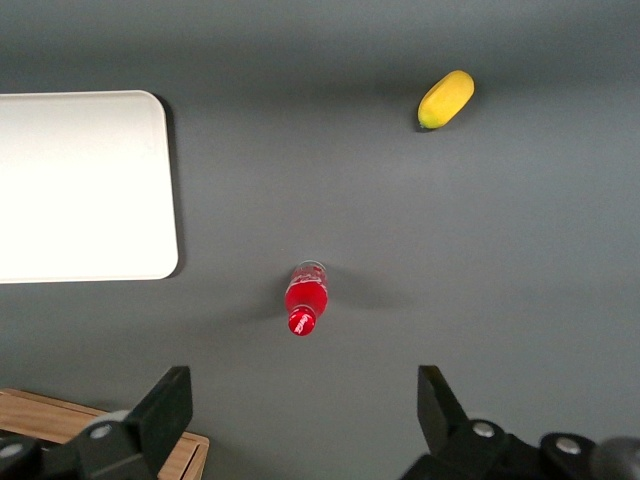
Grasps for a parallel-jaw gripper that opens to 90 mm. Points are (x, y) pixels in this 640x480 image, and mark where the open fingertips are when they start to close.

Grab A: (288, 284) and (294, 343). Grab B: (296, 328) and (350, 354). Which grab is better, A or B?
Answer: A

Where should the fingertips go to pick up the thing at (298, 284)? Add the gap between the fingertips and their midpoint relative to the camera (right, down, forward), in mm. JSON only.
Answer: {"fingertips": [[277, 311], [328, 306]], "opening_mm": 56, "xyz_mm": [-24, 75, 423]}

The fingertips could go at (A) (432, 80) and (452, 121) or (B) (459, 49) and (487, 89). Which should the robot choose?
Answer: A

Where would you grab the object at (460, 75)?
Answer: [[425, 83], [458, 118]]

